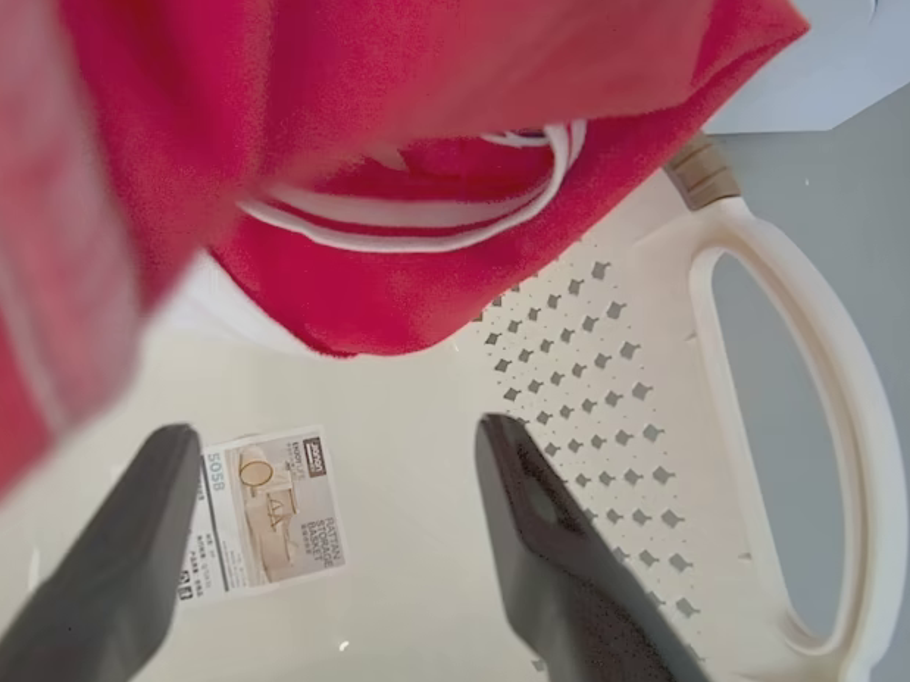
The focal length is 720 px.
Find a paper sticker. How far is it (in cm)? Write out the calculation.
Location: (266, 529)
Edge pixels: (236, 439), (265, 589)
Apparent size = √((265 - 236)² + (589 - 439)²) = 153 px
True size ≈ 5.8 cm
Depth = focal length × true size / apparent size = 720 × 5.8 / 153 = 27.3 cm
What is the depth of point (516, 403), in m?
0.26
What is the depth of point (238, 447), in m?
0.29
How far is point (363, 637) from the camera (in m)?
0.27
